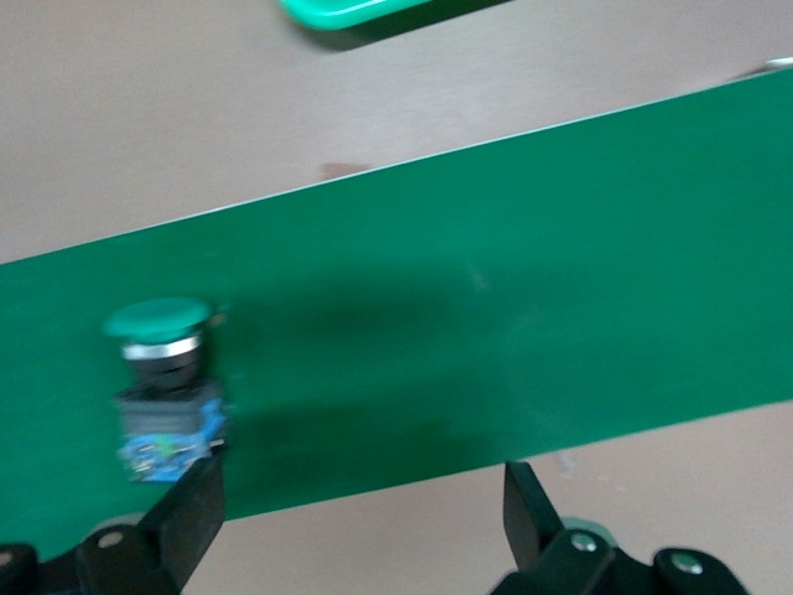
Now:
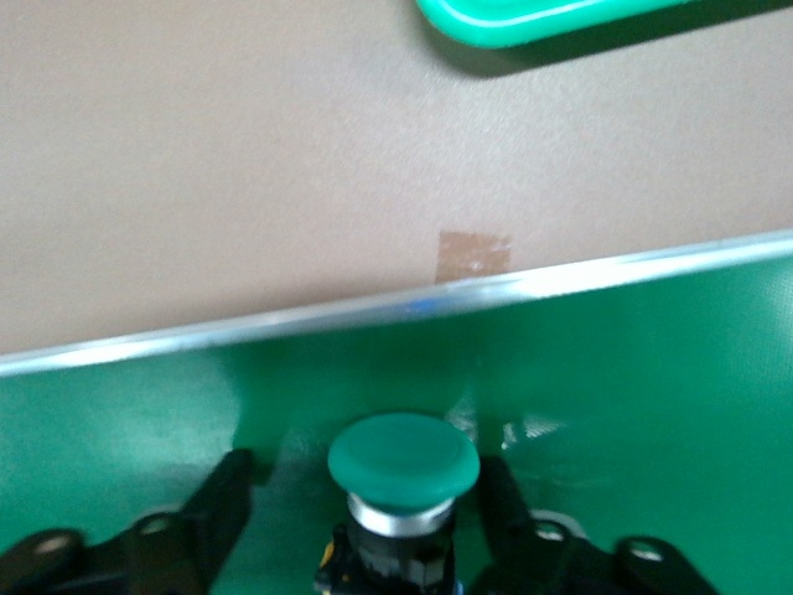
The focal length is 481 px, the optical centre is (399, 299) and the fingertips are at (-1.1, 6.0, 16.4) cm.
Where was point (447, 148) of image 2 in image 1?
[319, 103]
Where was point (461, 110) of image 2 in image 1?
[325, 75]
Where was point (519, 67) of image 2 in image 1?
[362, 43]
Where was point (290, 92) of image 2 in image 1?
[203, 68]
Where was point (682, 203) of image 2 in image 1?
[483, 132]
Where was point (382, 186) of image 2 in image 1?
[276, 133]
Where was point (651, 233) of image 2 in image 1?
[453, 148]
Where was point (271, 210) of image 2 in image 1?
[199, 155]
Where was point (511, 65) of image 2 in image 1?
[355, 41]
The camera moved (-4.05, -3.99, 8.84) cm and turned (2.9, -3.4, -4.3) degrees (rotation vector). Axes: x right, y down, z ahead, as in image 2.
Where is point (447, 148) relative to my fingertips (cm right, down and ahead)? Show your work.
In image 1: (319, 103)
Lens distortion: small
With the camera's turn undone = (319, 103) rotated by (-2.9, 3.4, 4.3) degrees = (363, 128)
Shift in x = 363 - 447 = -84 px
Pixels from centre = 363 - 399 = -36 px
Depth = (focal length * move right - pixels from centre * move ahead) / shift = (481 * (-4.05) - (-36) * 8.84) / (-84) = (-1948.05 - (-318.24)) / (-84) = -1629.81 / (-84) = 19.4 cm
Right of the camera = (x - centre x) * depth / focal length = (447 - 399) * 19.4 / 481 = 1.9 cm
Down from the camera = (y - centre y) * depth / focal length = (148 - 299) * 19.4 / 481 = -6.1 cm
From the fingertips = (right, down, depth) - fingertips = (1.9, -6.1, 19.4) - (-1.1, 6.0, 16.4) = (3.0, -12.1, 3.0) cm
If I closed now, would that point be between the fingertips? no
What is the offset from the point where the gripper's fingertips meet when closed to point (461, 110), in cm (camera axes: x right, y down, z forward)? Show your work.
In image 1: (325, 75)
Lens distortion: small
With the camera's turn undone = (325, 75) rotated by (-2.9, 3.4, 4.3) degrees = (371, 102)
Shift in x = 371 - 461 = -90 px
Pixels from centre = 371 - 399 = -28 px
Depth = (focal length * move right - pixels from centre * move ahead) / shift = (481 * (-4.05) - (-28) * 8.84) / (-90) = (-1948.05 - (-247.52)) / (-90) = -1700.53 / (-90) = 18.9 cm
Right of the camera = (x - centre x) * depth / focal length = (461 - 399) * 18.9 / 481 = 2.4 cm
Down from the camera = (y - centre y) * depth / focal length = (110 - 299) * 18.9 / 481 = -7.4 cm
From the fingertips = (right, down, depth) - fingertips = (2.4, -7.4, 18.9) - (-1.1, 6.0, 16.4) = (3.5, -13.4, 2.5) cm
If I closed now, would that point be between the fingertips? no
